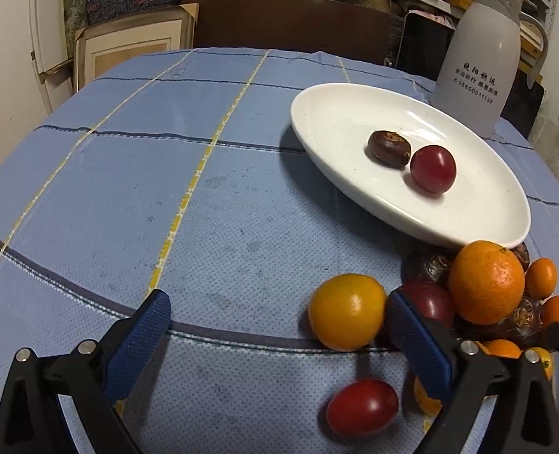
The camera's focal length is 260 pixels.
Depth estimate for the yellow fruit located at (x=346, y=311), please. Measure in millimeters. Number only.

104

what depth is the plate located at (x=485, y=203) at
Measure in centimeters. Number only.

20.7

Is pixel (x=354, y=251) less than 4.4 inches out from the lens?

nope

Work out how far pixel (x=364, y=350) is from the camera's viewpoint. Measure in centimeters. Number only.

12.4

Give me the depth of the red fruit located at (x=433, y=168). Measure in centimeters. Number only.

17.5

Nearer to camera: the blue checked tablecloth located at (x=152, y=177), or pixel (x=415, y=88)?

blue checked tablecloth located at (x=152, y=177)

